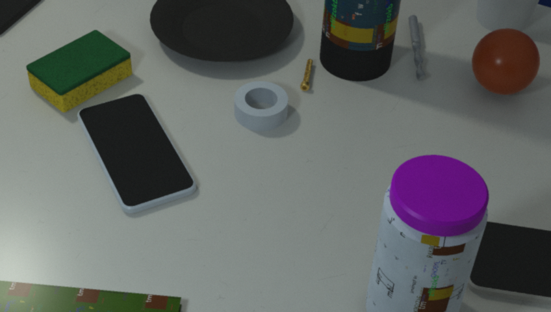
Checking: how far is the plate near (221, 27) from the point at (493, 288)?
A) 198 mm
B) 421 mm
B

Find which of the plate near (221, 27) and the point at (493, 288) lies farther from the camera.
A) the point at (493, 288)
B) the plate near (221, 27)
B

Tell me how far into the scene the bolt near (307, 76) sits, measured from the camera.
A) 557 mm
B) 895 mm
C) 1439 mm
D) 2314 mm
B

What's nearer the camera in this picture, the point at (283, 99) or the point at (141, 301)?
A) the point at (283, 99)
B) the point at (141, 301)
B

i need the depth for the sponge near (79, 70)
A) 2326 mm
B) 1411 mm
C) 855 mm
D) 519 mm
C

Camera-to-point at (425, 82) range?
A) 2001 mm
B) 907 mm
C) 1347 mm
B

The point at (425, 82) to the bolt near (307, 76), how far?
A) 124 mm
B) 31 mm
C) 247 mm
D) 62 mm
A

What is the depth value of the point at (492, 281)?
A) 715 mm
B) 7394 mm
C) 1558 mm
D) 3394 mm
A

